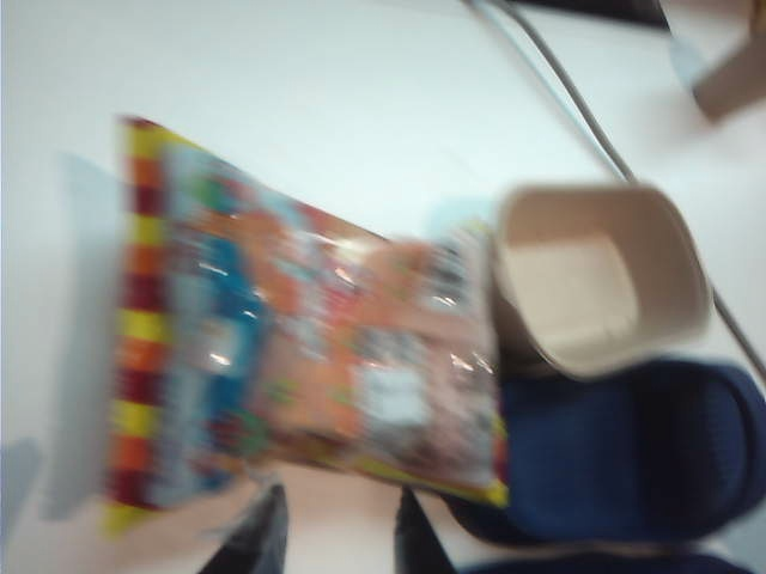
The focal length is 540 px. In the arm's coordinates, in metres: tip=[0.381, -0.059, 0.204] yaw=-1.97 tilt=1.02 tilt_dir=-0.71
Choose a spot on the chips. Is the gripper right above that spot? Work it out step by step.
Chips: at (306, 348)
Where the gripper would land: (191, 526)
Gap right in the picture ≈ 0.018 m
Gap up in the picture ≈ 0.056 m
Picture right, in the arm's axes = (cos(yaw), sin(yaw)) = (cos(-1.97), sin(-1.97)) = (-0.389, -0.921)
Picture up, in the arm's axes = (-sin(yaw), cos(yaw)) = (0.921, -0.389)
Move = gap right × picture right + gap up × picture up = 0.018 × (-0.389, -0.921) + 0.056 × (0.921, -0.389) = (0.045, -0.038) m
Goal = tip + move = (0.381, -0.059) + (0.045, -0.038) = (0.426, -0.097) m
Length of the move = √(0.045² + (-0.038)²) = 0.059 m
Lined up (within 0.02 m)? 0.059 ≥ 0.02, so no
